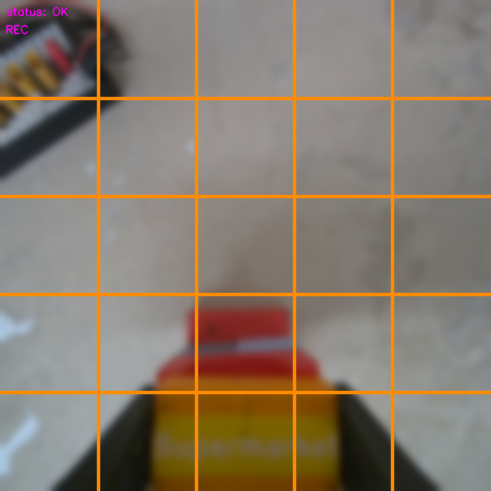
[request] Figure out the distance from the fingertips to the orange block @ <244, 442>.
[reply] 1.4 cm
